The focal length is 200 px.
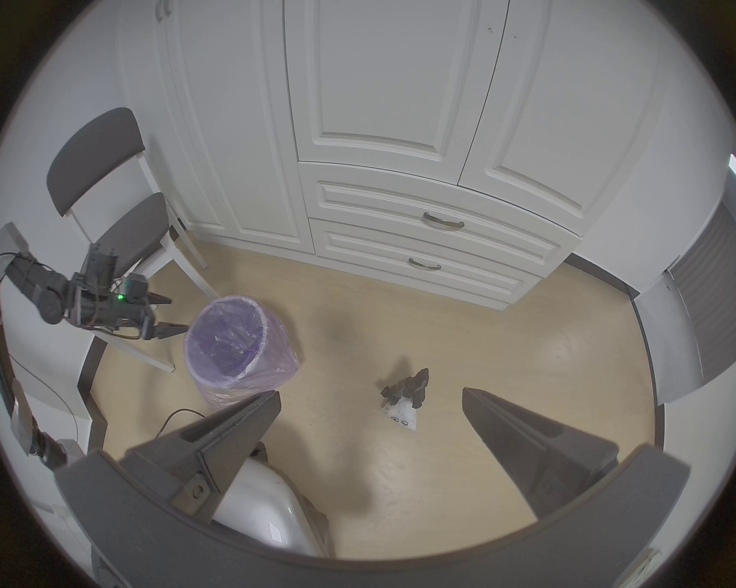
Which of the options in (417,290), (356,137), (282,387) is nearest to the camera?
(356,137)

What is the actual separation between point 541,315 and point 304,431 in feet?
3.528

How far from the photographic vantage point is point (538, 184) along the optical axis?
327mm

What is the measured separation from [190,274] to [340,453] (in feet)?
2.163

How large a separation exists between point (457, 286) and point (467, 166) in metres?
0.433

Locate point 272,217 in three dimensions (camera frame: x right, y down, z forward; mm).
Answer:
(-332, -271, 630)

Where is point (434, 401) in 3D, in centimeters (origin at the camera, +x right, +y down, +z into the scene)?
(21.1, 33.7, 56.0)

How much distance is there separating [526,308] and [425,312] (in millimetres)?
516

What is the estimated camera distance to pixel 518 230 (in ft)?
1.422

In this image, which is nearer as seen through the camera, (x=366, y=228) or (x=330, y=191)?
(x=330, y=191)

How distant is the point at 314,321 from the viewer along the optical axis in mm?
690

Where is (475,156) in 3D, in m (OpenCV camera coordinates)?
(0.228, -0.290, 0.335)

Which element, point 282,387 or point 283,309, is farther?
point 283,309

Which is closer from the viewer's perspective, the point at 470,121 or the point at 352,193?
the point at 470,121

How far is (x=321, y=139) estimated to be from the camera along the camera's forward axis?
38.5 centimetres

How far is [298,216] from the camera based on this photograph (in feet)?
1.987

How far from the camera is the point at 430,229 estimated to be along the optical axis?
1.694ft

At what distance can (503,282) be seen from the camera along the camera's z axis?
60.8 centimetres

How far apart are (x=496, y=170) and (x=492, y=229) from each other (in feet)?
0.517

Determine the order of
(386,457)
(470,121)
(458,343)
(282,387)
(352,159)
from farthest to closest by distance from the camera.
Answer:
(458,343) > (282,387) > (386,457) > (352,159) > (470,121)

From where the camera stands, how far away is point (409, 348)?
0.655 metres

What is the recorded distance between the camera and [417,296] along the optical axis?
30.36 inches

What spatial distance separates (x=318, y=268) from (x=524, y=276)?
77.7cm
